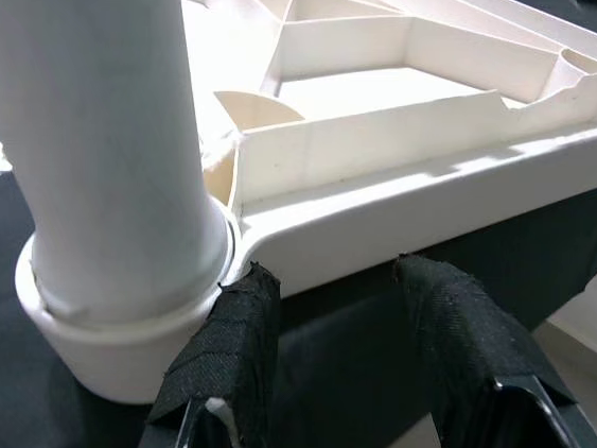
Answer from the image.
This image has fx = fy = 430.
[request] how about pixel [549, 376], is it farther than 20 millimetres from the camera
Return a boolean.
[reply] true
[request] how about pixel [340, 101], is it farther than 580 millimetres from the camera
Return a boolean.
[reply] false
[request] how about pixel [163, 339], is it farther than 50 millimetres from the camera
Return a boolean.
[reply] true
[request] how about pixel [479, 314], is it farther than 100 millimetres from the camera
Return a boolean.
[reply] false
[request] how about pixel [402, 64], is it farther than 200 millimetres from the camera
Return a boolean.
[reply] true
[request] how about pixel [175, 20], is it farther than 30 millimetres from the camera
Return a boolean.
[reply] true
